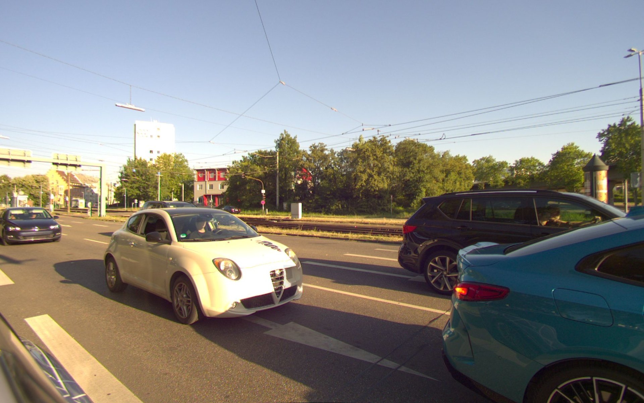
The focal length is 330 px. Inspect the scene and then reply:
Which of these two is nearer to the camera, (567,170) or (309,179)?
(309,179)

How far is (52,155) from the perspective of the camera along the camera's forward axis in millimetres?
35052

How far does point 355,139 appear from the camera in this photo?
5037cm

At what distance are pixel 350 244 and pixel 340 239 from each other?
152cm

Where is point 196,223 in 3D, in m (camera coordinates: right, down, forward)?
(-2.17, 0.40, 6.05)

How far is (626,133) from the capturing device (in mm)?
57963

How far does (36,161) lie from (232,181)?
1422 inches

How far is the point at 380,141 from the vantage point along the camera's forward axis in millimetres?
47544

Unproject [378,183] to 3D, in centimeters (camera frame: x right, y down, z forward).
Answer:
(846, -220, 4605)

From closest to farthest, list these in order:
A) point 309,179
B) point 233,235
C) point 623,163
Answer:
point 233,235 → point 309,179 → point 623,163

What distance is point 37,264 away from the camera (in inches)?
342

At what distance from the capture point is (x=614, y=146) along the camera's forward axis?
2230 inches

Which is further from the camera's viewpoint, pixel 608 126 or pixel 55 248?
pixel 608 126

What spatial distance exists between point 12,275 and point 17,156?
34676mm

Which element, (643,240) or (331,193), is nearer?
(643,240)

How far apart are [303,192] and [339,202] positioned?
428 inches

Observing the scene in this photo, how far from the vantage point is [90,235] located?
17447 mm

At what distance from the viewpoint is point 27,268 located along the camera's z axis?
8.09 m

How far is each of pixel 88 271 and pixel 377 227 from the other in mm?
18558

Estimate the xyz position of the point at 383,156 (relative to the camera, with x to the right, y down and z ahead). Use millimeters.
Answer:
(9442, -6116, 47817)

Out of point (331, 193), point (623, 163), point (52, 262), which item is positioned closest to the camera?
point (52, 262)

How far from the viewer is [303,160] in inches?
2179

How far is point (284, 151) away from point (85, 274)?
5448 cm
